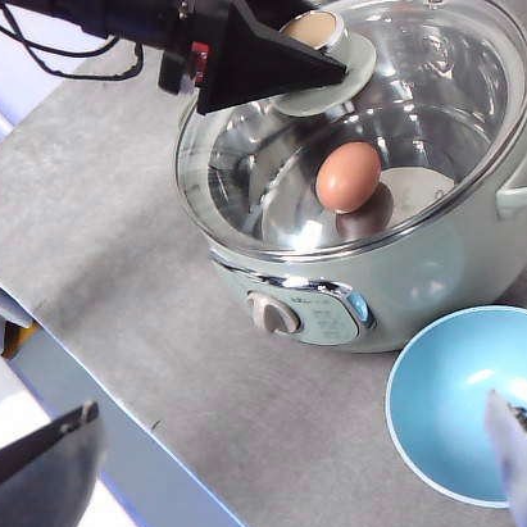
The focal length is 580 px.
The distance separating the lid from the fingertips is 33.5 centimetres.
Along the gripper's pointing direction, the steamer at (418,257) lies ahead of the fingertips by 19.4 centimetres.
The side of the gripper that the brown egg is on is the right.
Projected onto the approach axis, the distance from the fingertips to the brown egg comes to 30.2 centimetres.
